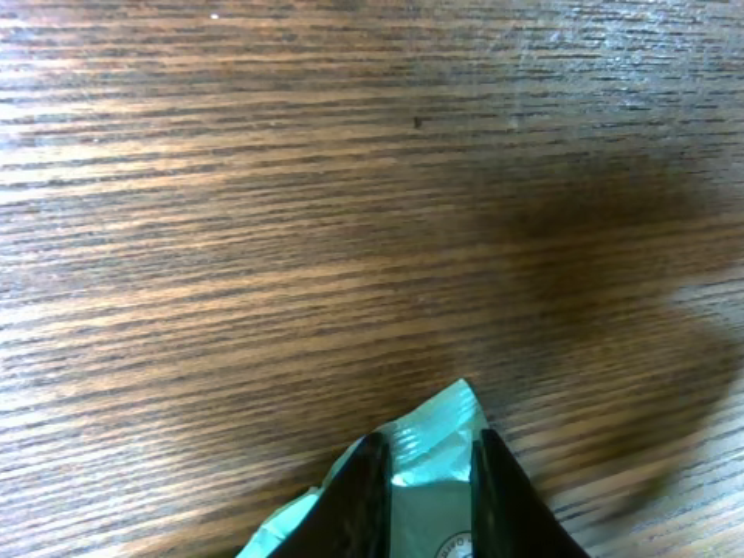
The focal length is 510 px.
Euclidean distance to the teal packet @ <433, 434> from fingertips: 0.005m
